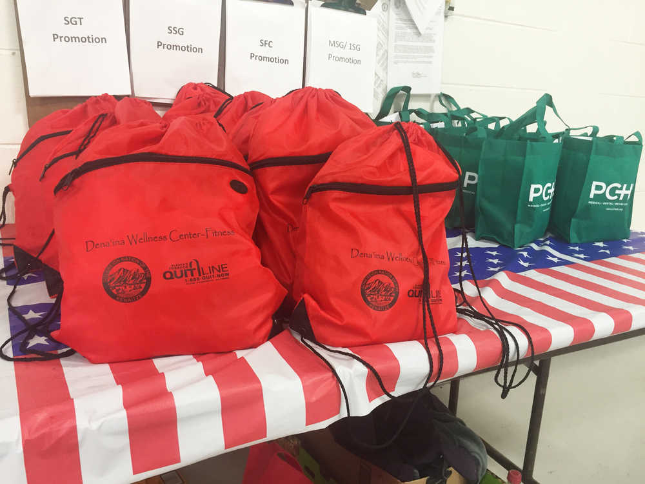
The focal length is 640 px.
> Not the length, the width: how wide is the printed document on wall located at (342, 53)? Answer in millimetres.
The printed document on wall located at (342, 53) has a width of 203 mm.
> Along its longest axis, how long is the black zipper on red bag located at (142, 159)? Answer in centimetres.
The real-world length of the black zipper on red bag located at (142, 159) comes to approximately 28.7 cm.
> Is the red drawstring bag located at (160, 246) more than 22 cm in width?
yes
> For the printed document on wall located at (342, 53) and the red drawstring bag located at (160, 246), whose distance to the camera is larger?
Looking at the printed document on wall located at (342, 53) and the red drawstring bag located at (160, 246), the one further back is the printed document on wall.
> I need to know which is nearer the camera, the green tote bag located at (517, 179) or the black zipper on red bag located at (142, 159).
Weighing the green tote bag located at (517, 179) against the black zipper on red bag located at (142, 159) for camera distance, the nearer is the black zipper on red bag.
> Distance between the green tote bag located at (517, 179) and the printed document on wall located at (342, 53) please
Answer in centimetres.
The distance of the green tote bag located at (517, 179) from the printed document on wall located at (342, 53) is about 61.3 cm.
